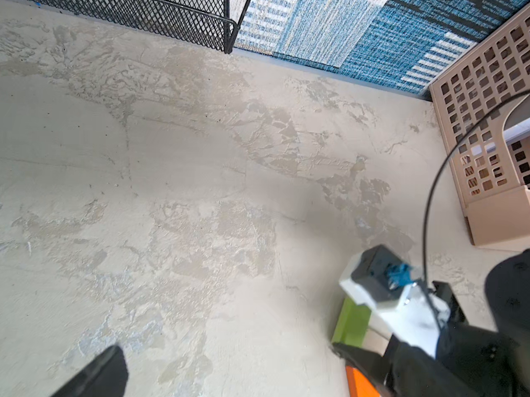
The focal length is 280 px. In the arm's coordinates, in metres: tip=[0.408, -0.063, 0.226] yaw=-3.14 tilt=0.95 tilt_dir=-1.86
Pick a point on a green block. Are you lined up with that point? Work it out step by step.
Green block: at (353, 322)
Where the gripper would land, going straight down: (191, 347)
Gap right in the picture ≈ 0.170 m
Gap up in the picture ≈ 0.023 m
Picture right, in the arm's axes = (cos(yaw), sin(yaw)) = (cos(-3.14), sin(-3.14)) = (-1.000, -0.002)
Picture up, in the arm's axes = (-sin(yaw), cos(yaw)) = (0.002, -1.000)
Move = gap right × picture right + gap up × picture up = 0.170 × (-1.000, -0.002) + 0.023 × (0.002, -1.000) = (-0.170, -0.023) m
New position = tip + move = (0.408, -0.063) + (-0.170, -0.023) = (0.238, -0.086) m
Distance to move = √((-0.170)² + (-0.023)²) = 0.172 m
Lined up (within 0.02 m)? 0.172 ≥ 0.02, so no
